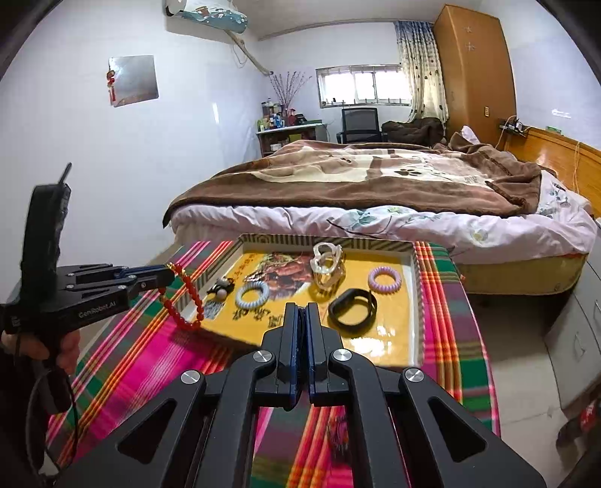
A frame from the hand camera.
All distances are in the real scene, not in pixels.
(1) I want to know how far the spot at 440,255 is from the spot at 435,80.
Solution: around 261.4 centimeters
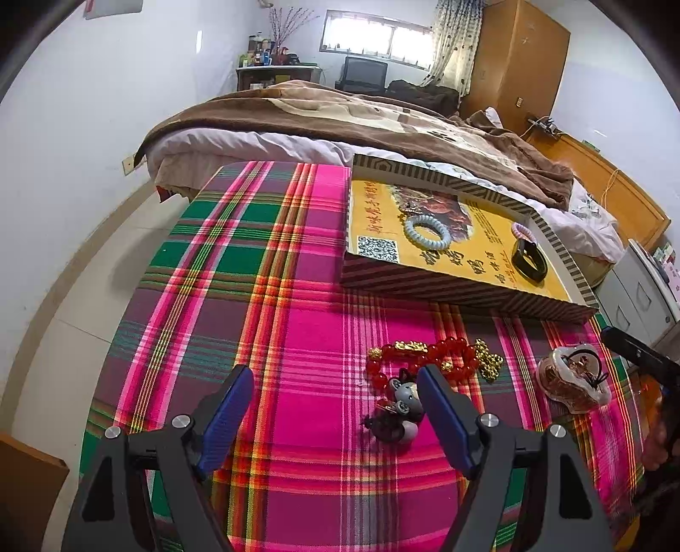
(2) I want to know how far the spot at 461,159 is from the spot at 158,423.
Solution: around 98.6 centimeters
